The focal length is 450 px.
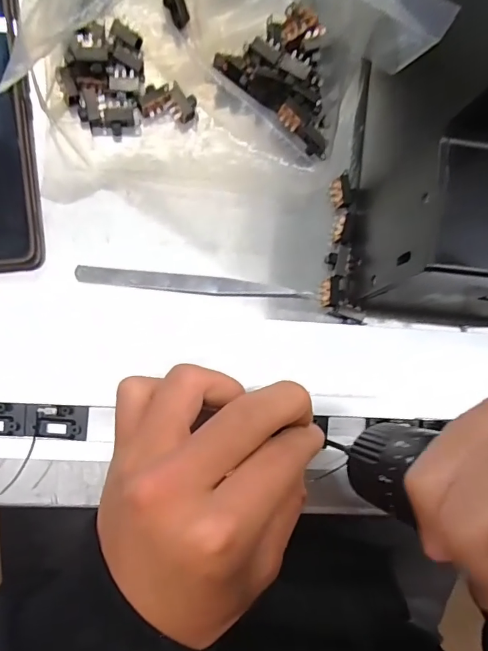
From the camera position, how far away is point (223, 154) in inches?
10.67

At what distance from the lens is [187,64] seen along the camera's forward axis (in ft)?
0.913

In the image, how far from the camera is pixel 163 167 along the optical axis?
267 mm

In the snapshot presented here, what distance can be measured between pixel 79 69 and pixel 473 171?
0.655 ft

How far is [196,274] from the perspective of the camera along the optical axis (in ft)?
0.848

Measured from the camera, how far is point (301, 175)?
10.86 inches

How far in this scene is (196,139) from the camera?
0.273 m

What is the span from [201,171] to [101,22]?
0.091 m

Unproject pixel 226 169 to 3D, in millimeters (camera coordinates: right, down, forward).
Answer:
(-12, -83, 270)

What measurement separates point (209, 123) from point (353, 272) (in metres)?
0.116

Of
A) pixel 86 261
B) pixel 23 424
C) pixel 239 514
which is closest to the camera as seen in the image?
pixel 239 514

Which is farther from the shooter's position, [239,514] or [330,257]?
[330,257]

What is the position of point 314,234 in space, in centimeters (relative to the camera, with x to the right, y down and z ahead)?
(3.8, -4.9, 27.7)

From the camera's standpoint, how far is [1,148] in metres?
0.239

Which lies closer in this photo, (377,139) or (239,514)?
(239,514)

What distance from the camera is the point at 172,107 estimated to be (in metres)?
0.268

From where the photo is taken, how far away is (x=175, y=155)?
0.883 feet

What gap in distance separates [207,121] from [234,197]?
1.73 inches

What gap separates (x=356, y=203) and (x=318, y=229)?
0.078 feet

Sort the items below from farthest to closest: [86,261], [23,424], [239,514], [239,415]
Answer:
[86,261]
[23,424]
[239,415]
[239,514]

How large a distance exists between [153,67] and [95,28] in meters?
0.034

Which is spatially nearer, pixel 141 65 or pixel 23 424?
pixel 23 424

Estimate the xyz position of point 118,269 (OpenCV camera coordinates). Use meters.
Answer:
(-0.071, -0.030, 0.253)
